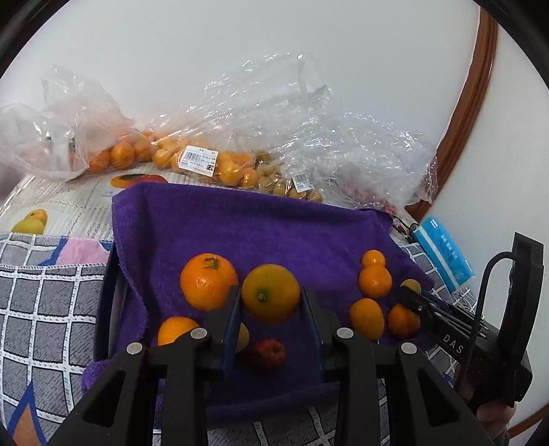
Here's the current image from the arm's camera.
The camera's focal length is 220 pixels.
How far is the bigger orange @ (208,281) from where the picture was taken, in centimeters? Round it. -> 14 cm.
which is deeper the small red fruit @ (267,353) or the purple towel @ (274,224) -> The purple towel.
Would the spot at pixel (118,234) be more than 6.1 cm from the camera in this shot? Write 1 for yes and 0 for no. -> 1
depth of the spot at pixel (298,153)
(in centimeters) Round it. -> 33 cm.
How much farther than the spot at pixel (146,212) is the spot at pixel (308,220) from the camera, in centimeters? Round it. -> 10 cm.
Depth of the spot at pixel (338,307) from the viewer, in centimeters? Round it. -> 19 cm.
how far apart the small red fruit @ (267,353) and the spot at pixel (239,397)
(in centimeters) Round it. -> 4 cm.
